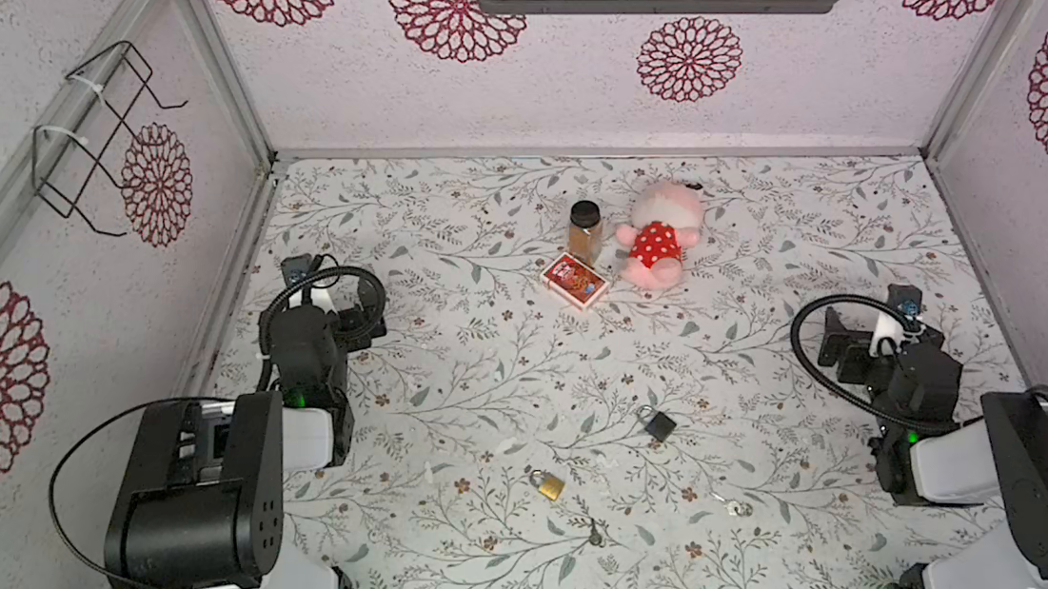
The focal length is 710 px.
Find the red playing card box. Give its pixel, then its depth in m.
(571, 275), 1.051 m
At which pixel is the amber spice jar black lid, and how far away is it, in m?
(584, 228), 1.022 m
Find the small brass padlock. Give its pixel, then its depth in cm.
(550, 485), 86.2 cm
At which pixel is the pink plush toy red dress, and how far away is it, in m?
(668, 220), 1.063 m
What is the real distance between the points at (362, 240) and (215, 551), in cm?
70.5
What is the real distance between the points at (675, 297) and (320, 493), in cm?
54.3
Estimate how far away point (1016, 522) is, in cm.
50.6
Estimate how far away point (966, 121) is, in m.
1.191
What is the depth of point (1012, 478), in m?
0.511
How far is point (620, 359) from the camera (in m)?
0.984
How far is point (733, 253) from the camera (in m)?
1.104
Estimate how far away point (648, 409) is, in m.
0.930
